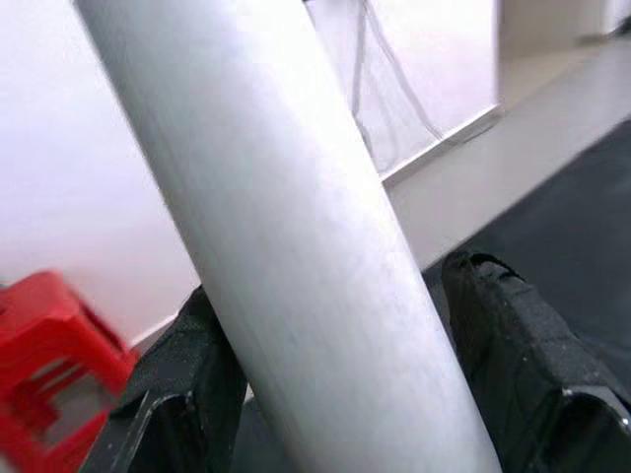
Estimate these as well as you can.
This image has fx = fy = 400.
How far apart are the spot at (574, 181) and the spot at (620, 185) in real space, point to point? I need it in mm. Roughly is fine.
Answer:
35
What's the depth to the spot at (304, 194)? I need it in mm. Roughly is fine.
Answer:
59
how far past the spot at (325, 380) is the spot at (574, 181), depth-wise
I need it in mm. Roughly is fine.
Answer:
311
